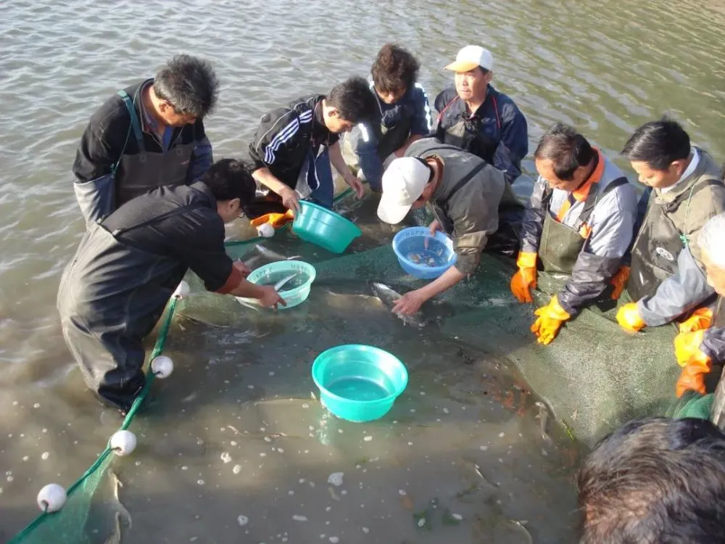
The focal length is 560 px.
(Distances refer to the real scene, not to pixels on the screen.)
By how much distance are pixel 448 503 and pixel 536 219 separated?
2.39m

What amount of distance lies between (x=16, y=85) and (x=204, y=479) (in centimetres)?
647

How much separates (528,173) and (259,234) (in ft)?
11.5

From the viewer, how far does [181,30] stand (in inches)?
379

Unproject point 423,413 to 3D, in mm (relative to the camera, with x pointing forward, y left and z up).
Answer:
(3709, -398, -926)

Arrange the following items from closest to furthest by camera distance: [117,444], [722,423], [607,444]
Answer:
1. [607,444]
2. [722,423]
3. [117,444]

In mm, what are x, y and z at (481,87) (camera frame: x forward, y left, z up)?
(5215, -1095, 1704)

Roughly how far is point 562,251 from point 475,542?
89.6 inches

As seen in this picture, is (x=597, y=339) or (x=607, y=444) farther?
(x=597, y=339)

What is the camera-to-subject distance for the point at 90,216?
4.13m

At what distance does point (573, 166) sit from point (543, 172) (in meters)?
0.20

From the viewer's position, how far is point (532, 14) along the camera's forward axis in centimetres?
1245

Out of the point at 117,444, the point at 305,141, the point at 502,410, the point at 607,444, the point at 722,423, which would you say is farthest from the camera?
the point at 305,141

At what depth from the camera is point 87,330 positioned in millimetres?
3318

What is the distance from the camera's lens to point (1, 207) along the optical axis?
5.39m

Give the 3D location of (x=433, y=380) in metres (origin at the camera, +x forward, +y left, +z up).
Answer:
(3.96, -0.50, -0.76)

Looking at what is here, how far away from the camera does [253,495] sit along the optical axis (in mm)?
3127

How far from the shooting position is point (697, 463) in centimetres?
141

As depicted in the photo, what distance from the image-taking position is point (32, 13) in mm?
9242

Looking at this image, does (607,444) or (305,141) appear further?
(305,141)

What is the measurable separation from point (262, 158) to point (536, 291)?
260cm

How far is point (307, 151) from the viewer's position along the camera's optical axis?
5160 millimetres

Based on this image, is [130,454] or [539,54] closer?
[130,454]
